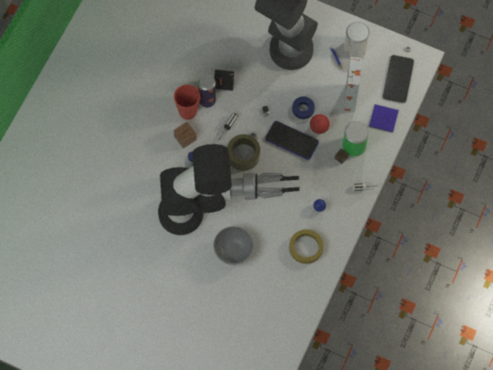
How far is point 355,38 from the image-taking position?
15.172 feet

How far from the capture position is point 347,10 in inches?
228.45

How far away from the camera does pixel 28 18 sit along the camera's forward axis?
4384 mm

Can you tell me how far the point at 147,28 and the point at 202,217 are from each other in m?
0.682

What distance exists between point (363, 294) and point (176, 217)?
116.1 cm

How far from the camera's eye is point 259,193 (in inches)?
170.63

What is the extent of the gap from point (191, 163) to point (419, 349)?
132.7 centimetres

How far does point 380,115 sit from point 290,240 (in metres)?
0.516

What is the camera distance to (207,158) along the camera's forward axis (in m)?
4.166

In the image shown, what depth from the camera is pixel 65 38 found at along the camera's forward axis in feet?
15.556

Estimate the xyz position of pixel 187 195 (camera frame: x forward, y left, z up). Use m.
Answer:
(4.273, 0.170, -0.030)

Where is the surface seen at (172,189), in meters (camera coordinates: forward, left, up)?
(4.290, 0.216, -0.012)

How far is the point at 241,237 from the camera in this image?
4468 millimetres

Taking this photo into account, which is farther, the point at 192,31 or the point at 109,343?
the point at 192,31

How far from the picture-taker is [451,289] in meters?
5.364

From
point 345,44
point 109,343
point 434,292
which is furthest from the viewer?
point 434,292

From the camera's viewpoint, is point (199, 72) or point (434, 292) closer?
point (199, 72)
